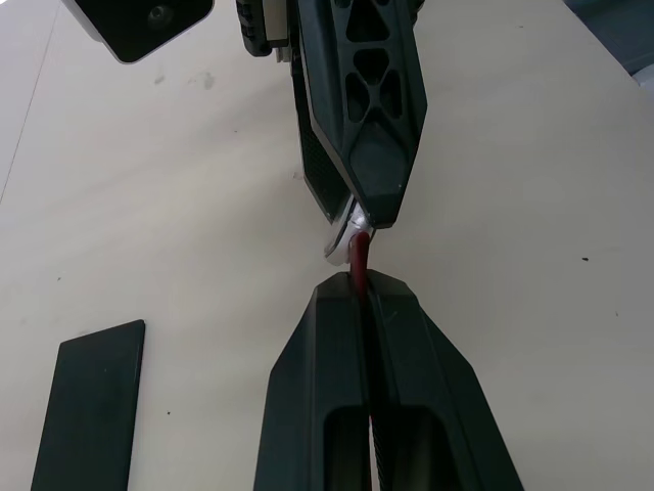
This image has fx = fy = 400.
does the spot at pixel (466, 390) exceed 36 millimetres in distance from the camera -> Yes.
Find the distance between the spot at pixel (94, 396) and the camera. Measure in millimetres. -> Estimated at 208 millimetres.
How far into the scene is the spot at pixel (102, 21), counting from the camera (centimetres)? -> The camera is 11.4 centimetres from the spot at pixel (102, 21).
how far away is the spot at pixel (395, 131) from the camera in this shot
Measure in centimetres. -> 8.6 centimetres.
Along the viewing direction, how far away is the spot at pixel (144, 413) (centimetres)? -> 19.5 centimetres from the camera.
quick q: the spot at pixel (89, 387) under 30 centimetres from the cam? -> Yes.
